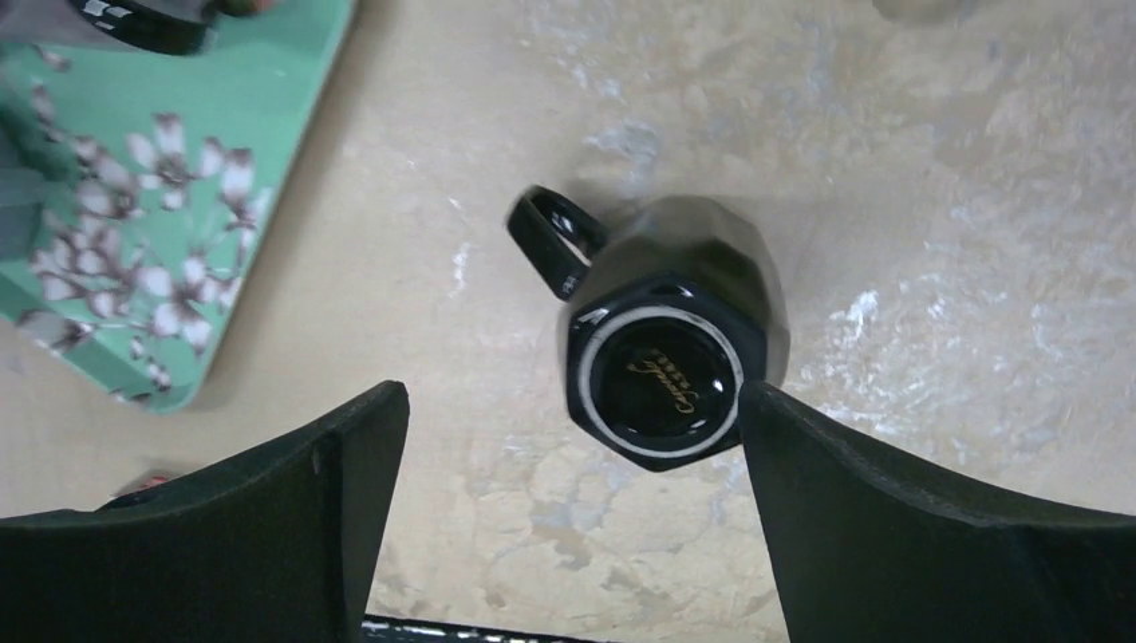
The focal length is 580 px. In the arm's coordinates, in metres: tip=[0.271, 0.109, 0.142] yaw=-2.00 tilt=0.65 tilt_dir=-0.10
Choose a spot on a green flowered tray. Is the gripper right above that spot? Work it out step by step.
Green flowered tray: pixel (164, 137)
Going straight down, the gripper lands at: (589, 365)
Offset right in the image ≈ -0.250 m
Offset up in the image ≈ 0.069 m
Image right, in the arm's axes = (cos(yaw), sin(yaw)) = (cos(-2.00), sin(-2.00)) = (-0.416, -0.909)
Image up, in the arm's axes = (-sin(yaw), cos(yaw)) = (0.909, -0.416)
Move = offset right * image right + offset up * image up = -0.250 * (-0.416, -0.909) + 0.069 * (0.909, -0.416) = (0.167, 0.199) m
New position = tip + move = (0.271, 0.109) + (0.167, 0.199) = (0.438, 0.308) m
Length of the move = sqrt(0.167^2 + 0.199^2) = 0.260 m
Lined up (within 0.02 m)? 0.260 >= 0.02, so no
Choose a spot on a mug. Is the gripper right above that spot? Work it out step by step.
Mug: pixel (673, 331)
Going straight down, the gripper lands at: (589, 365)
Offset right in the image ≈ 0.023 m
Offset up in the image ≈ 0.010 m
Image right, in the arm's axes = (cos(yaw), sin(yaw)) = (cos(-2.00), sin(-2.00)) = (-0.416, -0.909)
Image up, in the arm's axes = (-sin(yaw), cos(yaw)) = (0.909, -0.416)
Move = offset right * image right + offset up * image up = 0.023 * (-0.416, -0.909) + 0.010 * (0.909, -0.416) = (0.000, -0.025) m
New position = tip + move = (0.271, 0.109) + (0.000, -0.025) = (0.271, 0.084) m
Length of the move = sqrt(0.000^2 + (-0.025)^2) = 0.025 m
Lined up (within 0.02 m)? 0.025 >= 0.02, so no
